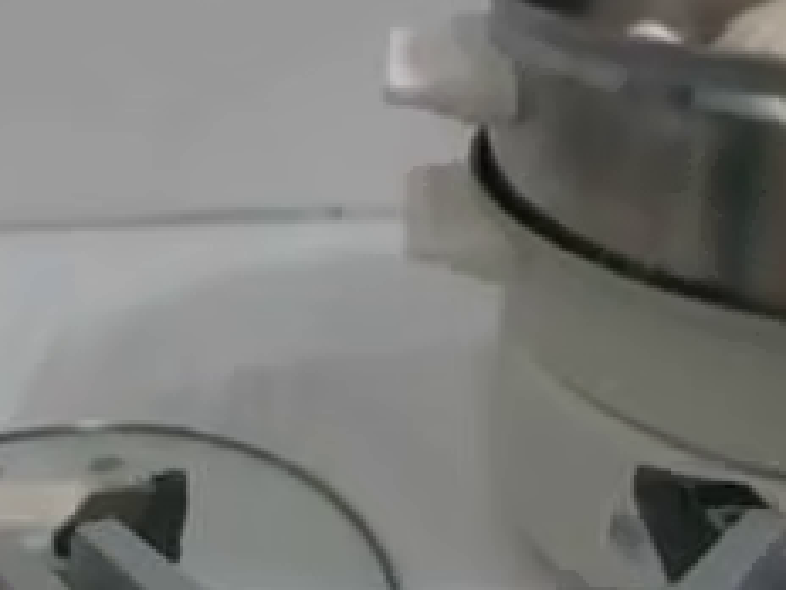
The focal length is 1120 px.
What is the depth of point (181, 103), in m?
0.725
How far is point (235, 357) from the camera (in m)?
0.592
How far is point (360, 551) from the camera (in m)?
0.443
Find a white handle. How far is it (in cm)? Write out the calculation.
Pixel: (448, 72)
Opposite edges: (387, 69), (509, 69)
Apparent span = 509 - 387 = 122 px
Physical span ≈ 4.3 cm
Distance from the camera = focal length × physical span / apparent span = 1120 × 4.3 / 122 = 39.5 cm
